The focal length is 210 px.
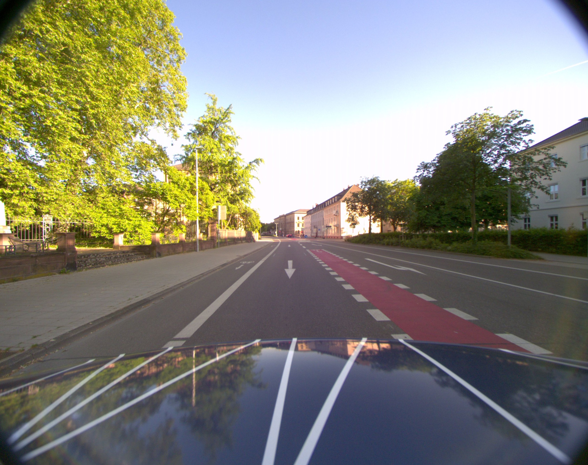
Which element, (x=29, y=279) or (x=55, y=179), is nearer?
(x=29, y=279)

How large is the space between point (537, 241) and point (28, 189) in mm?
38756

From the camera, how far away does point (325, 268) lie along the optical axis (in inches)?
380

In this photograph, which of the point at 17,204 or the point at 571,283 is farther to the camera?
the point at 17,204

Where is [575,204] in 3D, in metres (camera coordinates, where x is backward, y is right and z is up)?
(-24.96, 33.93, 3.60)

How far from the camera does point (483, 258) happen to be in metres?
13.2

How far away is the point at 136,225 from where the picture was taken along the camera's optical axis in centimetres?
1485

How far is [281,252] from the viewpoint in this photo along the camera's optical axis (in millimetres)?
18721

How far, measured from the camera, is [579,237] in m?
13.3

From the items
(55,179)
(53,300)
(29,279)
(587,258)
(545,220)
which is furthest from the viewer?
(545,220)

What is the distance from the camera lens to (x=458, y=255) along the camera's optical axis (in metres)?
15.0

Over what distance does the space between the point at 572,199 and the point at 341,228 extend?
40.7 metres

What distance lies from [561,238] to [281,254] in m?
19.4

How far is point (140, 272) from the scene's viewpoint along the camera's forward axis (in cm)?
851

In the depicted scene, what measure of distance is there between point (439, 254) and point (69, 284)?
21115mm

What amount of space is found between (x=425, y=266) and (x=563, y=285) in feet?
13.2

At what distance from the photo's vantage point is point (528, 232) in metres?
16.0

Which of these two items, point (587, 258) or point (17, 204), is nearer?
point (587, 258)

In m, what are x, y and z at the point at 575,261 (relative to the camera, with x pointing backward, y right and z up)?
(-11.81, 16.03, -1.54)

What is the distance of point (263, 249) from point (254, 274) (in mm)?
14869

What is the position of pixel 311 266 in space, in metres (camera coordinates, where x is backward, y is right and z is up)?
(-10.24, 0.82, -1.58)

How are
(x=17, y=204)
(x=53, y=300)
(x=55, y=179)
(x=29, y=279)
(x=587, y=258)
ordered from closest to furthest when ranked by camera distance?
1. (x=53, y=300)
2. (x=29, y=279)
3. (x=587, y=258)
4. (x=17, y=204)
5. (x=55, y=179)

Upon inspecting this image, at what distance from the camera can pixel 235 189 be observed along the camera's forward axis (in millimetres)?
30927
